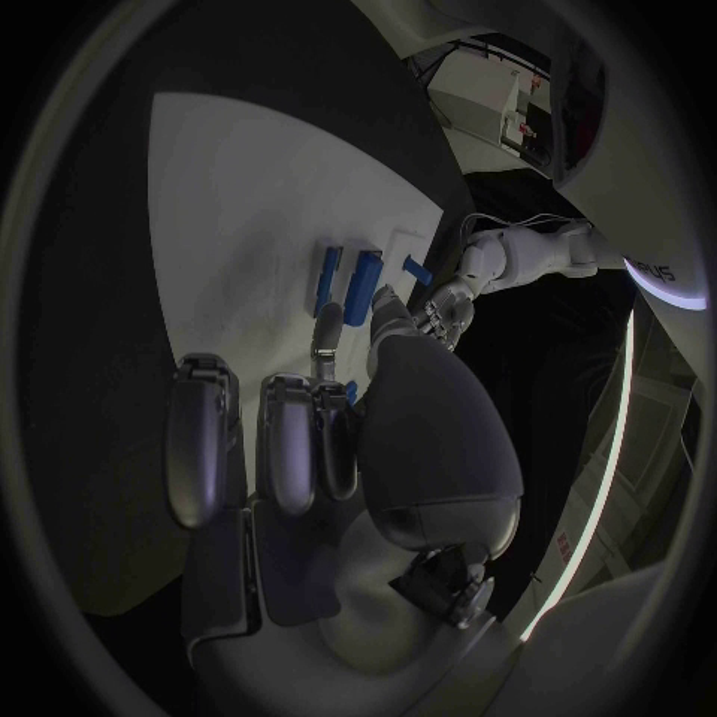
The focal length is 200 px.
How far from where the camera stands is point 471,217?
20.53 inches

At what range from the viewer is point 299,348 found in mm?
217

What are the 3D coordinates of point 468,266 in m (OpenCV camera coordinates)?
(0.243, -0.156, 0.373)

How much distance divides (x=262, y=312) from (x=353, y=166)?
127mm

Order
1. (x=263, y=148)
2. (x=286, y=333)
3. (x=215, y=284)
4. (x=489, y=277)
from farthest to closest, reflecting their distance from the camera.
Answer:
(x=489, y=277)
(x=286, y=333)
(x=215, y=284)
(x=263, y=148)

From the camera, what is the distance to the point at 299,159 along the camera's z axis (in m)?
0.11

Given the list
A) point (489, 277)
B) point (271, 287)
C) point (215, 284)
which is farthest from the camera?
point (489, 277)

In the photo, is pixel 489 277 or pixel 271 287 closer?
pixel 271 287

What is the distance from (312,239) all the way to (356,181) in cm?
5.9

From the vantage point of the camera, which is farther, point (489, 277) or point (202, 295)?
point (489, 277)

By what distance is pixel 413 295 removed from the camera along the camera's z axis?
43.7 cm

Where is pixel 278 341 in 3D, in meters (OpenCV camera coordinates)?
(-0.073, -0.013, 0.187)

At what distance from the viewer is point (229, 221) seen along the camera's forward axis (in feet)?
0.32

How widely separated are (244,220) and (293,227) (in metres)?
0.04

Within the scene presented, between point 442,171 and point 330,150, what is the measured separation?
0.787ft

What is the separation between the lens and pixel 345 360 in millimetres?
328

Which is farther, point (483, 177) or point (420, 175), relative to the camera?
point (483, 177)

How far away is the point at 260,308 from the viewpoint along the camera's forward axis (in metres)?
0.15

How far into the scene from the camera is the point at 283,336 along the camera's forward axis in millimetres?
189

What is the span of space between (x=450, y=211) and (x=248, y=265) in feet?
1.38

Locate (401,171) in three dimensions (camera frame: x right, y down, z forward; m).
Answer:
(0.053, -0.171, 0.188)

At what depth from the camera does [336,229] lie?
0.17 metres

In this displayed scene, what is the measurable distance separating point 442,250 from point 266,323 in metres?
0.46
